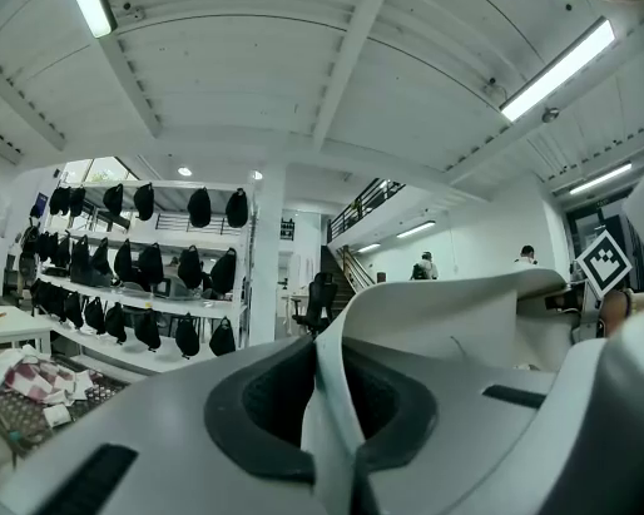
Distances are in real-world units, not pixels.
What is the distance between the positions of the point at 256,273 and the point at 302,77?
174.9 cm

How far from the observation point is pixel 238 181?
452.5 centimetres

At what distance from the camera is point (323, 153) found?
1.923 m

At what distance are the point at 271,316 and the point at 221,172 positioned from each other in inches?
182.13

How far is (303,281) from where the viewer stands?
4489mm

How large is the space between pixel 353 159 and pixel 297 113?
0.813m

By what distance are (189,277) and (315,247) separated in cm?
299.0

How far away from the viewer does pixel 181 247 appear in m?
1.017

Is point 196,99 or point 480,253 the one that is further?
point 480,253

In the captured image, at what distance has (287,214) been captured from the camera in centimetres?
694.1

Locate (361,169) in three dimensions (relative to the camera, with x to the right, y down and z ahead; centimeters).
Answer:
(49.1, -106.2, 214.7)

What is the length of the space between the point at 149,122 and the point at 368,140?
245.1cm

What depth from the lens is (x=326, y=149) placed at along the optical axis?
1939 millimetres

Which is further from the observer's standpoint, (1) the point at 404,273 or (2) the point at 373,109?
(1) the point at 404,273

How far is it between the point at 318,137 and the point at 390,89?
32.65 inches

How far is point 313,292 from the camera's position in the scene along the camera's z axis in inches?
103.94

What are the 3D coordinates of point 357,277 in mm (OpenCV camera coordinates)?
(990, 558, 5210)

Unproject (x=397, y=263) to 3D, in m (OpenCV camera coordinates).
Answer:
(2.163, 0.191, 5.248)

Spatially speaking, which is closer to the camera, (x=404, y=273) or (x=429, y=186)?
(x=429, y=186)

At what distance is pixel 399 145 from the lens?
2006mm

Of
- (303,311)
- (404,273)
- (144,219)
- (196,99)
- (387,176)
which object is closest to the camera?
(144,219)

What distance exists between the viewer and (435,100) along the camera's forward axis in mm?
1308

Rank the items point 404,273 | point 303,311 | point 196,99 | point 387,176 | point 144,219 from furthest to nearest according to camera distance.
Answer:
point 404,273 > point 303,311 > point 387,176 > point 196,99 > point 144,219
